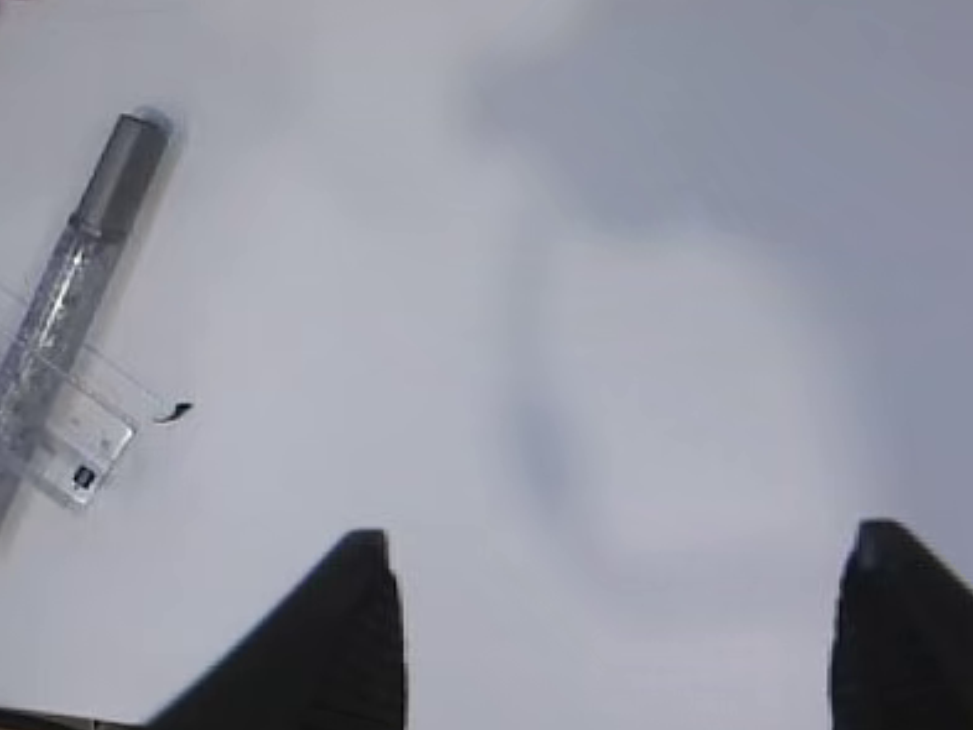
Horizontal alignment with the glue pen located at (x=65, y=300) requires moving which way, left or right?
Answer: Left
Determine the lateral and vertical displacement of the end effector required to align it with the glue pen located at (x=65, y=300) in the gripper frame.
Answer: 14 cm to the left, 6 cm down
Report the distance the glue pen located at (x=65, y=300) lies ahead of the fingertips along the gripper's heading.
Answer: Around 20 cm
